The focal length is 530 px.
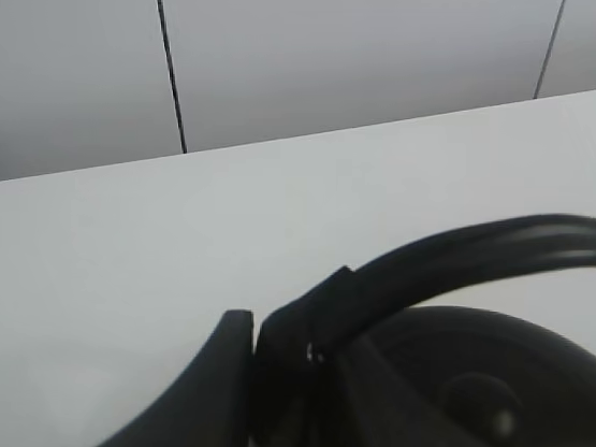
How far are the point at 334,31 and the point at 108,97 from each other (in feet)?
0.700

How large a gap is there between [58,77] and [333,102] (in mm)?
255

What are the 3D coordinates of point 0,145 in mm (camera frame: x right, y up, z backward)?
(-267, 70, -470)

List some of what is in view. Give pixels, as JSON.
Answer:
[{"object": "lid", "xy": [477, 402]}]

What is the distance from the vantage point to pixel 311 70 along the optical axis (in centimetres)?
50.3

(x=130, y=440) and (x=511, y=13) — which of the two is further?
(x=511, y=13)

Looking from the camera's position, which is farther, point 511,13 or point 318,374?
point 511,13

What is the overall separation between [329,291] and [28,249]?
343 millimetres

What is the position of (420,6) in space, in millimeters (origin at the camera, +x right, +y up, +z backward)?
(114, 201, -493)

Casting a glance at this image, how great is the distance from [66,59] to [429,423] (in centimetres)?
45.4

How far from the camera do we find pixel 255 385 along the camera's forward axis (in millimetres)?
101

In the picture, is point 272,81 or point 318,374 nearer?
point 318,374

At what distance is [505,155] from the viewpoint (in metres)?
0.453

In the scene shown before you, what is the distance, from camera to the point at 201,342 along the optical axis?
31.3cm

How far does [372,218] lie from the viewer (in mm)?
395

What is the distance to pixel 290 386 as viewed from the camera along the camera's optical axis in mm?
97

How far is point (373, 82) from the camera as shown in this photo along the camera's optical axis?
0.529 m

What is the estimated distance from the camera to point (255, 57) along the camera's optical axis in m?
0.481
